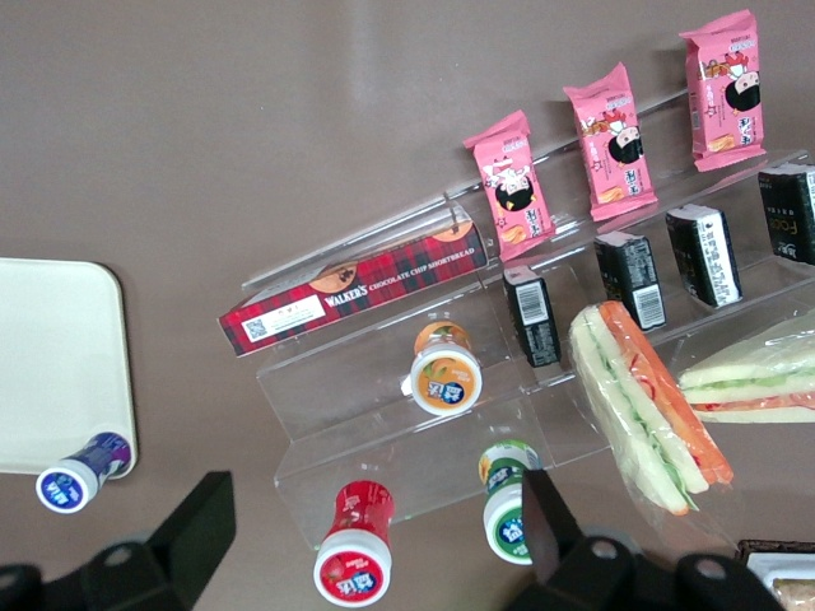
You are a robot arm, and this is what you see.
Q1. I want to know how far the sandwich located at (666,455) is from the camera. [cm]
A1. It's 30.9 cm away.

Q2. Does the sandwich located at (666,455) lie left or right of the jaws?
A2. Confirmed: right.

